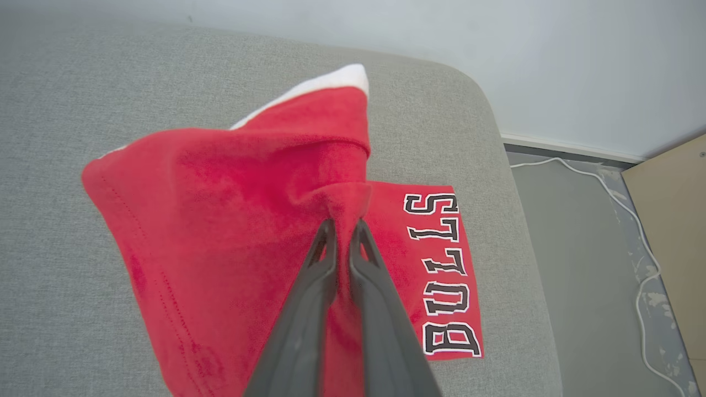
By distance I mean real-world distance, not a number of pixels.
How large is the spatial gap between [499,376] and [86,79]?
1.529 ft

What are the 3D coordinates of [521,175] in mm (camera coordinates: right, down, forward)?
(451, -61, 702)

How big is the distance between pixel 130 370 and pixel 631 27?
0.785 m

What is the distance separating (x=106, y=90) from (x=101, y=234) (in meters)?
0.142

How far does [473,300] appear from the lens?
229 millimetres

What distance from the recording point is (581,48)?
0.462m

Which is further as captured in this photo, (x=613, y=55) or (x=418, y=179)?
(x=613, y=55)

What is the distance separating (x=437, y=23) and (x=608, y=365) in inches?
30.90

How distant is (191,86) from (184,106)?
27mm

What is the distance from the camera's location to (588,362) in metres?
0.549

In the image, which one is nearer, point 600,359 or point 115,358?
point 115,358

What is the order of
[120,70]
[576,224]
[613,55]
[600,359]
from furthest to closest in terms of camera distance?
1. [576,224]
2. [600,359]
3. [613,55]
4. [120,70]

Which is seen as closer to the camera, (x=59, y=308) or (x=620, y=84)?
(x=59, y=308)

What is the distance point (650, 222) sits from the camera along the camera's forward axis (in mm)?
721

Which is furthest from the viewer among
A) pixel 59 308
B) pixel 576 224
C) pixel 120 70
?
pixel 576 224

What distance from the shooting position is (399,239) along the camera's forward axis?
21.7 cm

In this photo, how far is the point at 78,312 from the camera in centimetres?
17.9

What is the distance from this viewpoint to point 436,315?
0.685 feet

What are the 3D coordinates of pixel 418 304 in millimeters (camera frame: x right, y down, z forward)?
(51, 80, 202)

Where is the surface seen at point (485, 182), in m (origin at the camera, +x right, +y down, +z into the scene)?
(0.158, -0.019, 0.314)

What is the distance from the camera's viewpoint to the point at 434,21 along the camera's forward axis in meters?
0.429

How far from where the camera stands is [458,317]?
0.713 feet

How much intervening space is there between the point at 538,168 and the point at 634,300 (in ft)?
1.296
